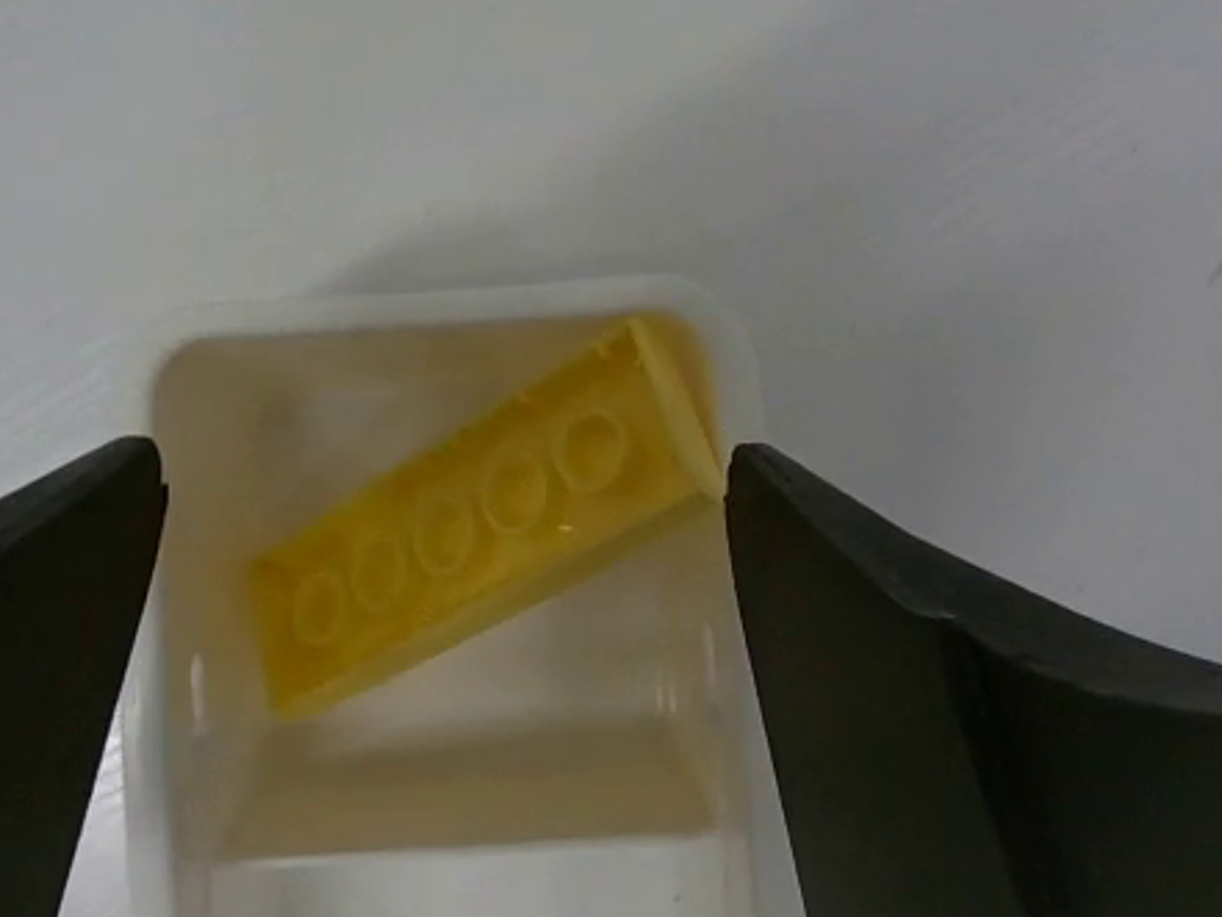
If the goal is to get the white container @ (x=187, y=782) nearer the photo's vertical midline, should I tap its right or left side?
left
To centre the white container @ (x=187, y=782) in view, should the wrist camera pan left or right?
left
